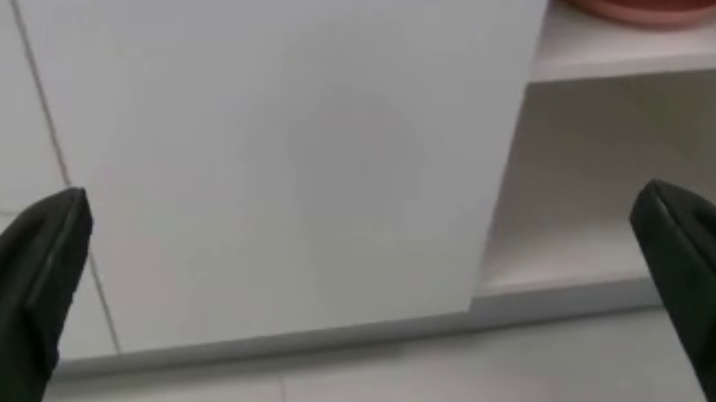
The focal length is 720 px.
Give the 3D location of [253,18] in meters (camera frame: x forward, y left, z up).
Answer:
(0.513, 0.075, 0.129)

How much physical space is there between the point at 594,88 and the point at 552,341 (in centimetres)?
38.7

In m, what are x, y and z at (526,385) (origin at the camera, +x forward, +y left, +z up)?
(0.842, -0.198, -0.219)

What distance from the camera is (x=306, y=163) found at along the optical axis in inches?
23.81

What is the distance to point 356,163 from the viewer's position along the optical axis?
2.024 ft

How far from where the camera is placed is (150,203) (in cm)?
59.5

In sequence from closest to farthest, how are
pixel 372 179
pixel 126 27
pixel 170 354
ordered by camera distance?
pixel 126 27, pixel 372 179, pixel 170 354

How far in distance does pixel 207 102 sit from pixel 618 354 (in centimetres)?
60.7

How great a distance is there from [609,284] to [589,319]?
2.63 inches

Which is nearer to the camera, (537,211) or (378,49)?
(378,49)

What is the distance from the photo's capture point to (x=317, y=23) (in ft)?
1.73

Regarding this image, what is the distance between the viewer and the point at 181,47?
1.690 feet

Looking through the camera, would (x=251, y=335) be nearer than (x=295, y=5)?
No

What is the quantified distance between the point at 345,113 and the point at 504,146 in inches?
6.04

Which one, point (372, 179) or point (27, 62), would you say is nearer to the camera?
point (27, 62)

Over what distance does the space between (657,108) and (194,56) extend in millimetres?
692

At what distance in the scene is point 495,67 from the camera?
58.8cm

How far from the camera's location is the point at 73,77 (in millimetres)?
512

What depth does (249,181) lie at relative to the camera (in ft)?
1.98

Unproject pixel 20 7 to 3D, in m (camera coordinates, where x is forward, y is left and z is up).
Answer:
(0.473, 0.226, 0.129)

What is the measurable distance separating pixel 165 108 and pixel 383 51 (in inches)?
6.75

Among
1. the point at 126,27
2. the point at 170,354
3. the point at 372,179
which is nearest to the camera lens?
the point at 126,27

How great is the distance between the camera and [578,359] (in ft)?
2.86
